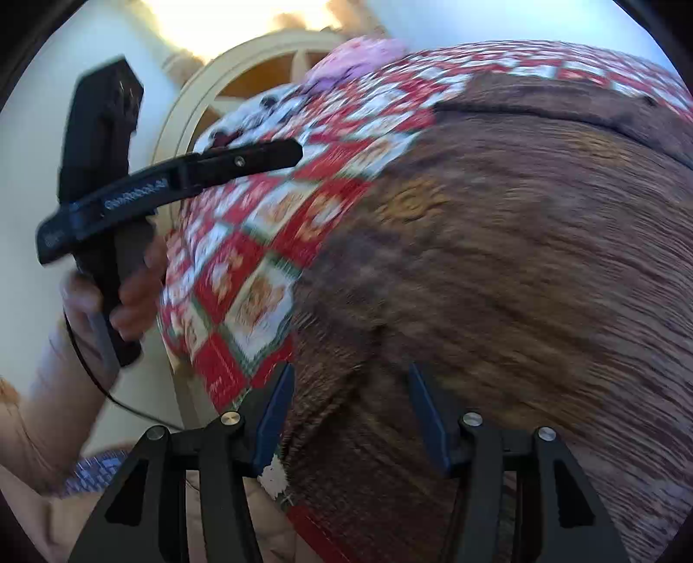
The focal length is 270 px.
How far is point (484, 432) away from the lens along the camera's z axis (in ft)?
0.21

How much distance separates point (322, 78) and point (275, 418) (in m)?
1.34

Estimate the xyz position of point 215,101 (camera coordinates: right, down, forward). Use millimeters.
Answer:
(-672, -1008, 967)

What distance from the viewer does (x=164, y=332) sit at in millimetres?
434

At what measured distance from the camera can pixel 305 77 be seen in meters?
0.99

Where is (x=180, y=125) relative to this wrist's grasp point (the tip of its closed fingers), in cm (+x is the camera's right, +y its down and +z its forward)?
(-85.8, -92.5, 82.6)

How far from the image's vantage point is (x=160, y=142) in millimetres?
947

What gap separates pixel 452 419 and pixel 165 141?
1.56 m

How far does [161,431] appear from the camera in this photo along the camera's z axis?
6.2cm

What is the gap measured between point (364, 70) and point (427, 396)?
1.23 metres

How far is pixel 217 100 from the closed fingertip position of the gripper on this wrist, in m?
1.50

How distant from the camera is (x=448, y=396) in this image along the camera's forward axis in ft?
0.28

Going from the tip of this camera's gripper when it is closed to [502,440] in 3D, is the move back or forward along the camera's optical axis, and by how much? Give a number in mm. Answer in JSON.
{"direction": "back", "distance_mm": 67}

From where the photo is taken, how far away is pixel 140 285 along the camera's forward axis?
144mm

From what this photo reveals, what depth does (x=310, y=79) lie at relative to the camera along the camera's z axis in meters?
0.93

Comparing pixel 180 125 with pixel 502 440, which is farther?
pixel 180 125

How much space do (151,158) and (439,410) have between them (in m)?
1.57

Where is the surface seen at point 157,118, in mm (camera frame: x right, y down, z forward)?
(-974, -929, 870)

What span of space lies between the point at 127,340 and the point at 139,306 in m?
0.03

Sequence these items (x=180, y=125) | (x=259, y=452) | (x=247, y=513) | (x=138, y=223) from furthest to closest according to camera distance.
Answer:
(x=180, y=125) > (x=138, y=223) > (x=259, y=452) > (x=247, y=513)

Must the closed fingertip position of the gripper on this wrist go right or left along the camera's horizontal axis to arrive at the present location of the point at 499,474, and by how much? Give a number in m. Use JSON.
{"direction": "right", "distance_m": 0.037}

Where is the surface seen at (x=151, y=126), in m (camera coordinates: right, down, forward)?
(-1.004, -0.885, 0.869)

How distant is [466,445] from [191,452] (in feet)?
0.27

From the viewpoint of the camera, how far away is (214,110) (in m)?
0.99

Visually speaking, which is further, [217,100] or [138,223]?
[217,100]

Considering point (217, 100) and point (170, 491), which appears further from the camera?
point (217, 100)

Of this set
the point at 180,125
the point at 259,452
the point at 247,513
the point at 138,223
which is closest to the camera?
the point at 247,513
